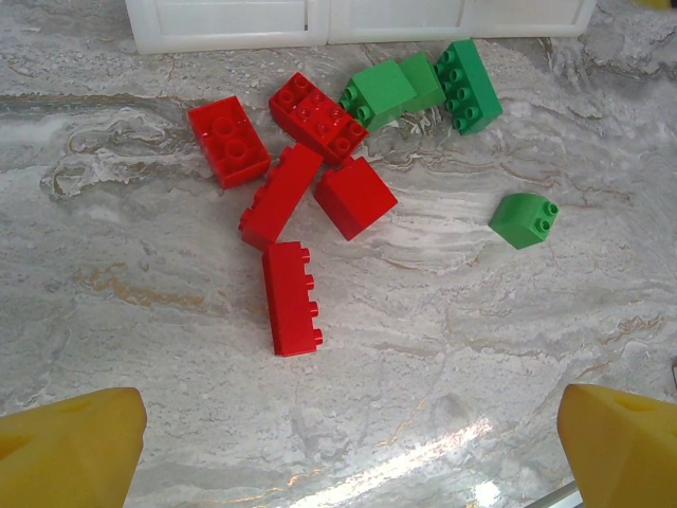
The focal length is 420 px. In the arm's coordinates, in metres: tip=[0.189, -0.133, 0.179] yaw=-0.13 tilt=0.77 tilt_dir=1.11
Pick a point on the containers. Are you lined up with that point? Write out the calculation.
Containers: at (318, 25)
Spot straight below the gripper: (265, 385)
Gap right in the picture: about 0.019 m
Gap up in the picture: about 0.228 m
Picture right, in the arm's axes = (cos(yaw), sin(yaw)) = (cos(-0.13), sin(-0.13)) = (0.992, -0.130)
Picture up, in the arm's axes = (-sin(yaw), cos(yaw)) = (0.130, 0.992)
Move = gap right * picture right + gap up * picture up = 0.019 * (0.992, -0.130) + 0.228 * (0.130, 0.992) = (0.048, 0.224) m
Target = tip + move = (0.189, -0.133) + (0.048, 0.224) = (0.237, 0.091) m
Length of the move = sqrt(0.048^2 + 0.224^2) = 0.229 m
Lined up (within 0.02 m)? 0.229 >= 0.02, so no
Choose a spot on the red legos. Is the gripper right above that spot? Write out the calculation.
Red legos: at (354, 200)
Spot straight below the gripper: (265, 385)
Gap right in the picture: about 0.046 m
Gap up in the picture: about 0.110 m
Picture right, in the arm's axes = (cos(yaw), sin(yaw)) = (cos(-0.13), sin(-0.13)) = (0.992, -0.130)
Picture up, in the arm's axes = (-sin(yaw), cos(yaw)) = (0.130, 0.992)
Move = gap right * picture right + gap up * picture up = 0.046 * (0.992, -0.130) + 0.110 * (0.130, 0.992) = (0.060, 0.103) m
Target = tip + move = (0.189, -0.133) + (0.060, 0.103) = (0.249, -0.030) m
Length of the move = sqrt(0.060^2 + 0.103^2) = 0.119 m
Lined up (within 0.02 m)? 0.119 >= 0.02, so no
